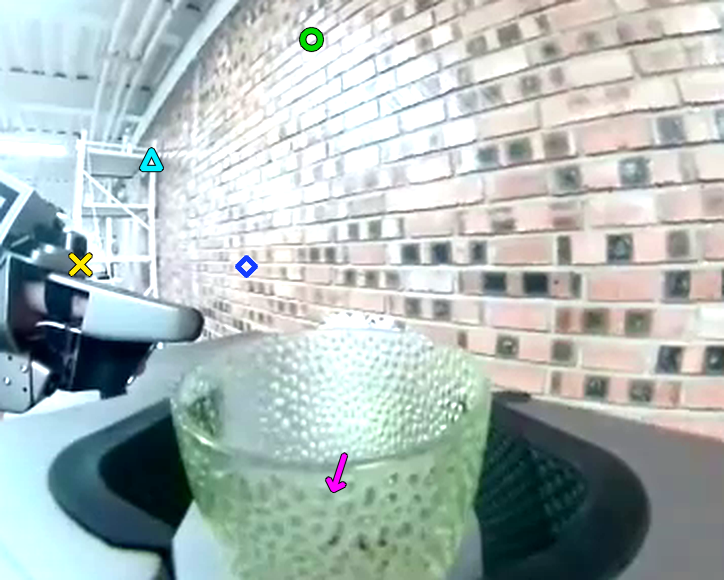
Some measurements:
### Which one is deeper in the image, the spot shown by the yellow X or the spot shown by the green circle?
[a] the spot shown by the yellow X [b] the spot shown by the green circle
b

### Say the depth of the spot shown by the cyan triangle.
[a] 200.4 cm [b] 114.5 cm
a

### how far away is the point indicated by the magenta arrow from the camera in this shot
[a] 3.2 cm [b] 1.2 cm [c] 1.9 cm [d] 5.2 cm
d

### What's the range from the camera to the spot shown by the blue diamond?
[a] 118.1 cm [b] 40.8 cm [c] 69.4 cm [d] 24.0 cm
a

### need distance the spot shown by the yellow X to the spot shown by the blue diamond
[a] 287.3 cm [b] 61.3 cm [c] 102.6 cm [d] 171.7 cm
c

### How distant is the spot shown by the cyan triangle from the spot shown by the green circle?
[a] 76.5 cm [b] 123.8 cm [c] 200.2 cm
c

